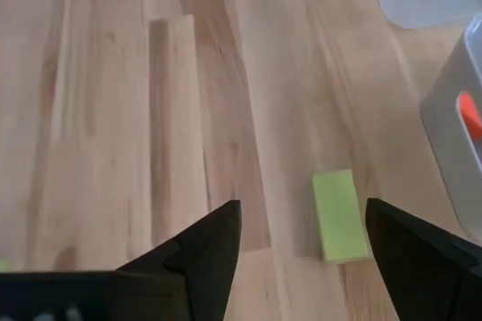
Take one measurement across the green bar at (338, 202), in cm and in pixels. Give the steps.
Physical size ≈ 6.7 cm
Edge pixels: (334, 171), (348, 261)
Apparent size = sqrt((348 - 334)^2 + (261 - 171)^2) = 91 px
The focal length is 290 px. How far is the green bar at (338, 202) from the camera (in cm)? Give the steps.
Distance from the camera = focal length * physical size / apparent size = 290 * 6.7 / 91 = 21.4 cm
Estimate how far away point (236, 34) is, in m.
0.277
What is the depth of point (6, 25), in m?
0.294
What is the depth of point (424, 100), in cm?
23.5
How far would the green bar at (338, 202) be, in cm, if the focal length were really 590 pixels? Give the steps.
Distance from the camera = focal length * physical size / apparent size = 590 * 6.7 / 91 = 43.4 cm
